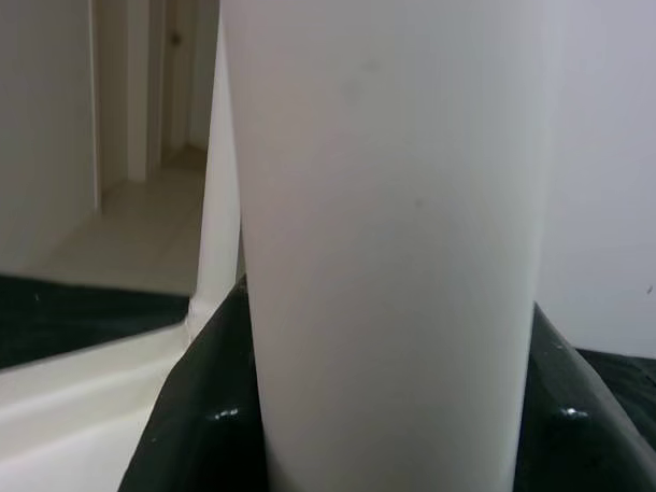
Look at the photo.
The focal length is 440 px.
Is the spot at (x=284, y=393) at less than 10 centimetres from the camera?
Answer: yes
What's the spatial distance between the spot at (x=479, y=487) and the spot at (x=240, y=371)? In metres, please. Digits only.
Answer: 0.036
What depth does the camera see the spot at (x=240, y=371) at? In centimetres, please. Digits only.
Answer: 5.9
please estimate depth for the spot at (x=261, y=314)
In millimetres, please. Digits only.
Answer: 57
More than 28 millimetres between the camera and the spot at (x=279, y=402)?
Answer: yes
